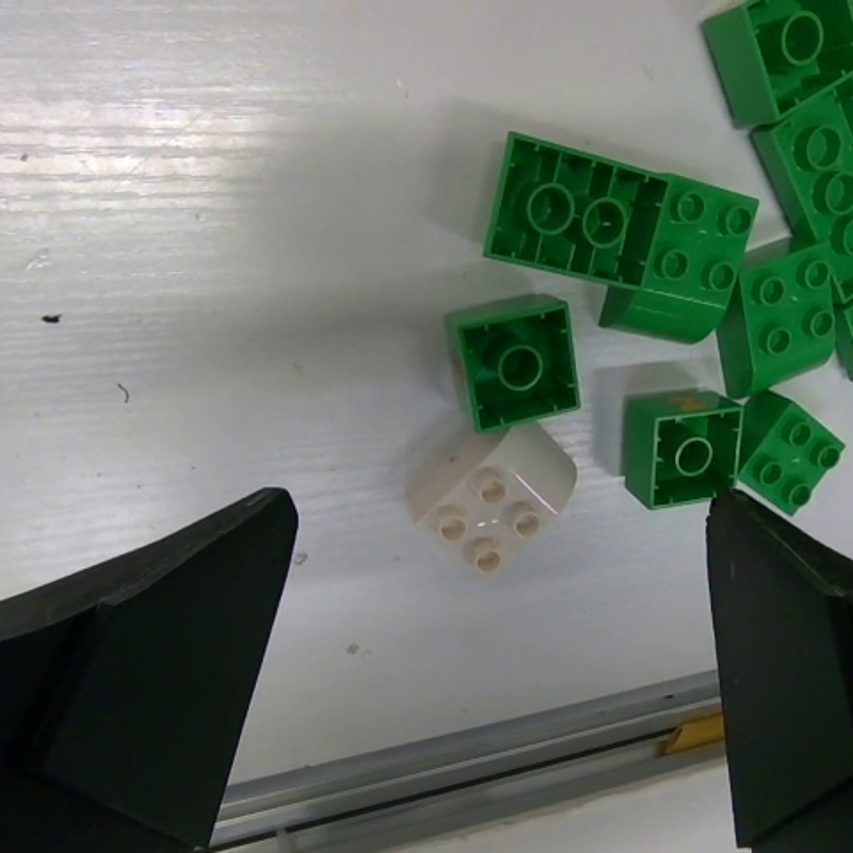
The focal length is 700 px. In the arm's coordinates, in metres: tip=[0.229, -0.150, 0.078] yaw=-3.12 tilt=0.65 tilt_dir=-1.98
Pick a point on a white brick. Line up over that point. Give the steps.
White brick: pixel (491, 496)
Spot straight below the gripper: (416, 422)
Offset right in the picture ≈ 0.019 m
Offset up in the picture ≈ -0.019 m
Picture right, in the arm's axes = (cos(yaw), sin(yaw)) = (cos(-3.12), sin(-3.12)) = (-1.000, -0.022)
Picture up, in the arm's axes = (-sin(yaw), cos(yaw)) = (0.022, -1.000)
Move = offset right · picture right + offset up · picture up = 0.019 · (-1.000, -0.022) + (-0.019) · (0.022, -1.000) = (-0.019, 0.019) m
Goal = tip + move = (0.229, -0.150) + (-0.019, 0.019) = (0.210, -0.131) m
Length of the move = √((-0.019)² + 0.019²) = 0.027 m
Lined up before the move (within 0.02 m)? 0.027 ≥ 0.02, so no
